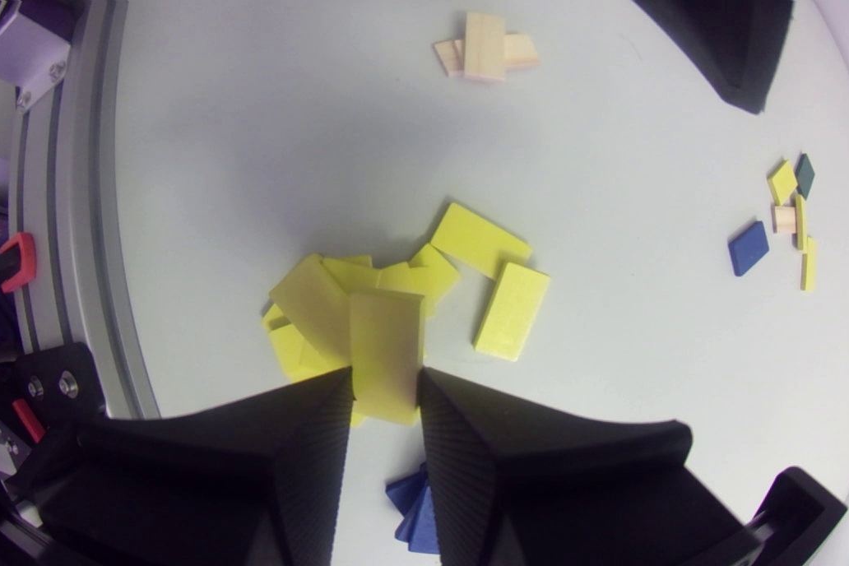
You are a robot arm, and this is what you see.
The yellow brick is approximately 2.4 cm in width.
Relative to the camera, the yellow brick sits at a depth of 12.3 cm.
